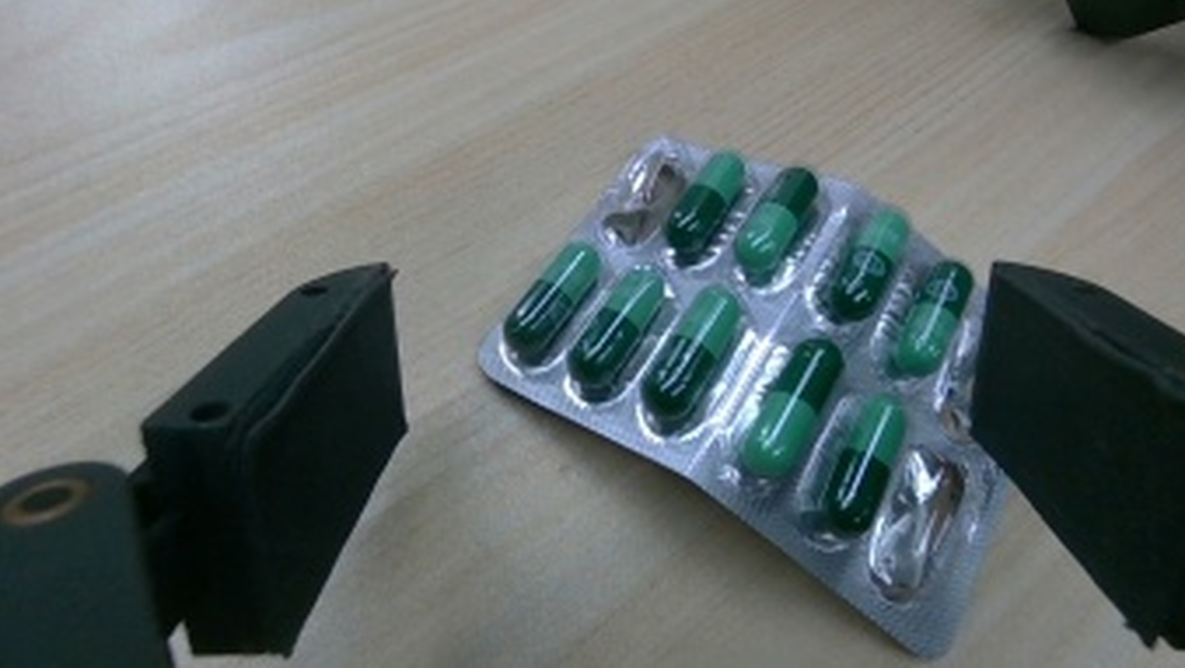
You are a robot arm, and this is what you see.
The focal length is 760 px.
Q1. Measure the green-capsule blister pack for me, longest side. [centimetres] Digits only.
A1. 7.9

